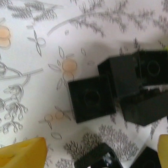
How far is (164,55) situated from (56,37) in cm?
9.6

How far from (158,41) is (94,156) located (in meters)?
0.131

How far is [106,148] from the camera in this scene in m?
0.122

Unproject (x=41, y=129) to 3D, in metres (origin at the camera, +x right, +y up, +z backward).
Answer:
(-0.034, -0.037, -0.127)

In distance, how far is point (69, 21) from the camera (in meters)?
0.139

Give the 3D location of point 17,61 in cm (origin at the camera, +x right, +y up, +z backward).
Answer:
(-5.3, 1.8, -12.8)

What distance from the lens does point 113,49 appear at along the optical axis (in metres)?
0.145

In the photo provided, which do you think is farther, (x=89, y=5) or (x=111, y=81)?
(x=89, y=5)

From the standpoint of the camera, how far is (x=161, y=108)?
115mm

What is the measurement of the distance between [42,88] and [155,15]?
0.453ft

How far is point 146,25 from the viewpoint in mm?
154

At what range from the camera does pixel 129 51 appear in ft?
0.485

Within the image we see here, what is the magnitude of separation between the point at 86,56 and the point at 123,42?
4.1 cm

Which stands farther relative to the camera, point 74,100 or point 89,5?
point 89,5

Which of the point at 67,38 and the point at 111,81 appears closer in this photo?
the point at 111,81

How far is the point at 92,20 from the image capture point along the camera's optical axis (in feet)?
0.469

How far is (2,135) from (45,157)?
0.046 m

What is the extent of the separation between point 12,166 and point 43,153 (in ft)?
0.100

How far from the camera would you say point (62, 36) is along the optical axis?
0.447 ft

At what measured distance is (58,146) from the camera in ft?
0.420

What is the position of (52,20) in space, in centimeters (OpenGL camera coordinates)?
(-2.7, 5.5, -13.6)
